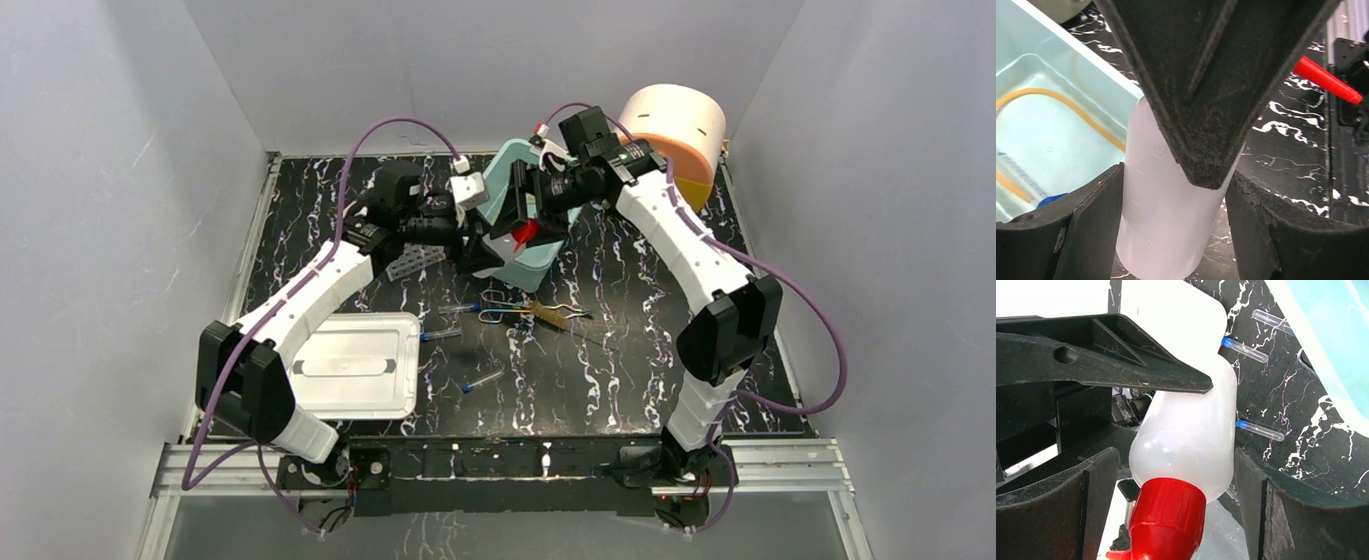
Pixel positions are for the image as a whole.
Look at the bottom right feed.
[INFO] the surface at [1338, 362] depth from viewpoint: 17.8cm
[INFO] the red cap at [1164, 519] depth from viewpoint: 10.5cm
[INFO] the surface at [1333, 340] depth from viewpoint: 18.5cm
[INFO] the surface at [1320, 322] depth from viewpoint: 18.5cm
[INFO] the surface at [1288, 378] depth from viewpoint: 35.2cm
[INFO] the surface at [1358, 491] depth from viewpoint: 32.6cm
